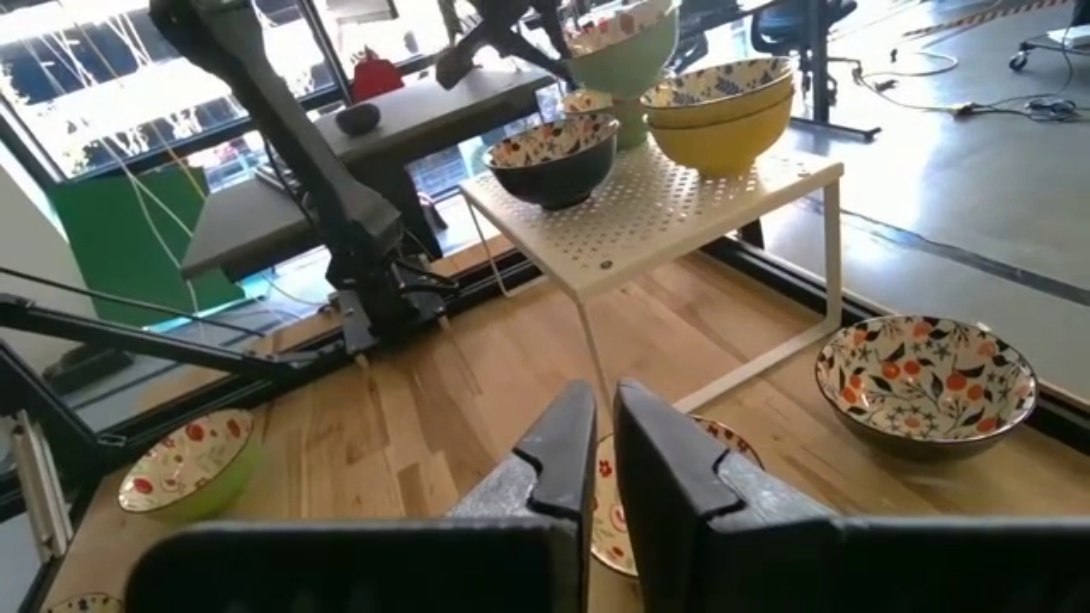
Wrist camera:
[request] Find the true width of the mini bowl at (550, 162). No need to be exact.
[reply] roughly 97 millimeters
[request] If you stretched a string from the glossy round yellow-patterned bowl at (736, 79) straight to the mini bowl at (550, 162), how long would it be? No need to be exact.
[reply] roughly 170 millimeters
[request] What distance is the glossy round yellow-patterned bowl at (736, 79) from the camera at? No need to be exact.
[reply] roughly 450 millimeters
